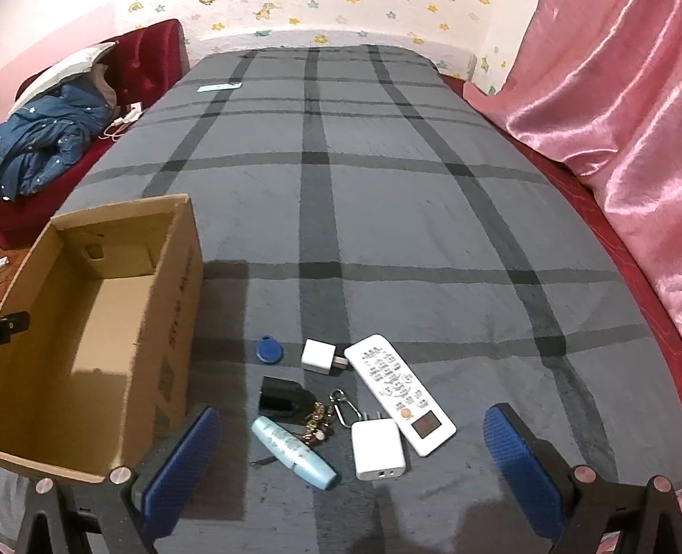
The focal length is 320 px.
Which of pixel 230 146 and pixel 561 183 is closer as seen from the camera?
pixel 230 146

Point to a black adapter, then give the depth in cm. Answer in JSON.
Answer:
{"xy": [281, 394], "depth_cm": 27.4}

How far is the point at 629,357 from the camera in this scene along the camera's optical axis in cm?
33.0

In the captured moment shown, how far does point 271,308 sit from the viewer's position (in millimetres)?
365

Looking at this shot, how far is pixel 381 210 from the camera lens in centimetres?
50.9

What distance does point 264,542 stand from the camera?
0.624ft

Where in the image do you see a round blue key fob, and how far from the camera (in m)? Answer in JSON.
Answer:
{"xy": [269, 351], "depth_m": 0.327}

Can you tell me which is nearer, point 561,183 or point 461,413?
point 461,413

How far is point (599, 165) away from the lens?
0.705 meters

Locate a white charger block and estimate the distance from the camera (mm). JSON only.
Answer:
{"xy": [379, 450], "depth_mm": 246}

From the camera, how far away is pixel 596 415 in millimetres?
273

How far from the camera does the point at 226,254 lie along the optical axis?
41.9 centimetres

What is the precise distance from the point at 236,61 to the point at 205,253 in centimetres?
130.4

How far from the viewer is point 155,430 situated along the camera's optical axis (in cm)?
18.8

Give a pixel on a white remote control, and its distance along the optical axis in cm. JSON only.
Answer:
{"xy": [400, 393], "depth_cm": 29.4}

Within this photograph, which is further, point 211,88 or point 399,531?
point 211,88

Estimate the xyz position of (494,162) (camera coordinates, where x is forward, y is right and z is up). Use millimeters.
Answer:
(672, 360, 282)

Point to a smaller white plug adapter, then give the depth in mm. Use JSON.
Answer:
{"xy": [320, 357], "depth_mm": 309}

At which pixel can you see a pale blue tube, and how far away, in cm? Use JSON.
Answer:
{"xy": [293, 453], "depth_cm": 24.1}

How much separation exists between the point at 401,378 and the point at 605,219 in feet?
2.715

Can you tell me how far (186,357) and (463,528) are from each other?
31.7 cm

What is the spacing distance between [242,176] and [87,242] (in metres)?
0.304

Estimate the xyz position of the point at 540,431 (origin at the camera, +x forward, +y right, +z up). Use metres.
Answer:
(0.270, 0.218, -0.162)
